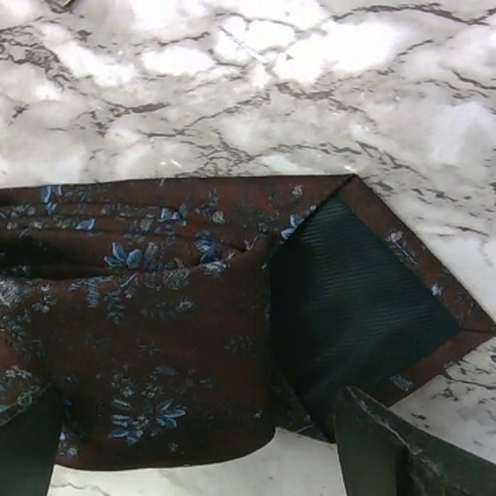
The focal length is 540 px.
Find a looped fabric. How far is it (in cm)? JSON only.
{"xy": [115, 294], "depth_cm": 12.9}
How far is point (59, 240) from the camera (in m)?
0.15
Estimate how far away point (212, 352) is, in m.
0.14
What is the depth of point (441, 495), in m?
0.08
